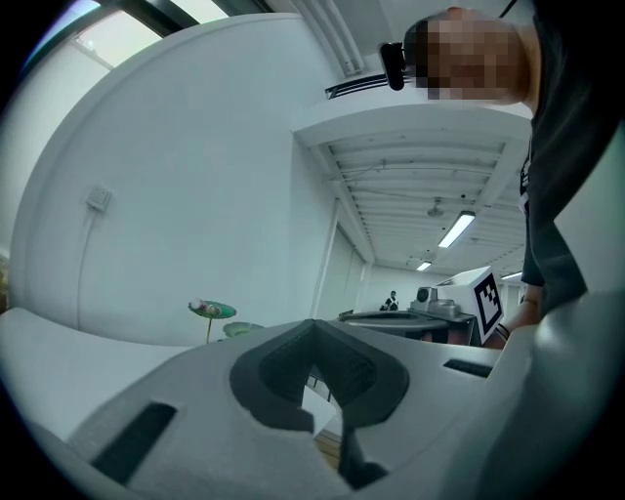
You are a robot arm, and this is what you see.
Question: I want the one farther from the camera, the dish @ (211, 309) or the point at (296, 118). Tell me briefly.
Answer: The point at (296, 118) is further away.

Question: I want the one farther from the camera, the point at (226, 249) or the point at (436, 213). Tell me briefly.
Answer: The point at (436, 213) is further away.

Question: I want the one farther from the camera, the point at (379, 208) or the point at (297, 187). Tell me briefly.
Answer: The point at (379, 208) is further away.

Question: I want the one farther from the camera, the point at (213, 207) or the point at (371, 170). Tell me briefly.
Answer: The point at (371, 170) is further away.

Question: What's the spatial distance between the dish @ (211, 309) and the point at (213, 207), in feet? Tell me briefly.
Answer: Approximately 1.8 ft.

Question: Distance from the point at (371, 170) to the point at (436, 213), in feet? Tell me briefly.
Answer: Straight line: 3.1 ft.

